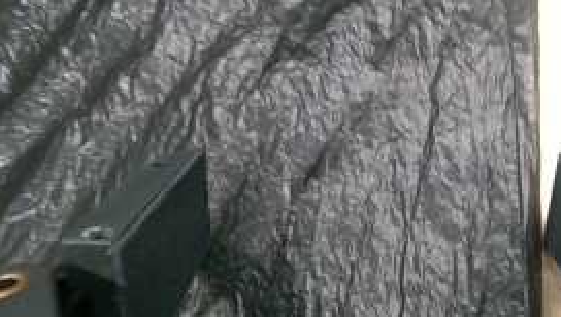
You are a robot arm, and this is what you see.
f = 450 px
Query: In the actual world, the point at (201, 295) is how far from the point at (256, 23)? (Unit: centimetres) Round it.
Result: about 8cm
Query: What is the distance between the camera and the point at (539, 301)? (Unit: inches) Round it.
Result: about 4in
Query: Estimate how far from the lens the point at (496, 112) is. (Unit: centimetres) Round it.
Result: about 10cm
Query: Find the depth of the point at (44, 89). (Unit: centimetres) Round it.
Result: about 14cm
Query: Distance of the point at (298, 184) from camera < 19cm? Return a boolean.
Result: true
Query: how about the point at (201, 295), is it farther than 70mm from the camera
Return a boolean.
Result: true
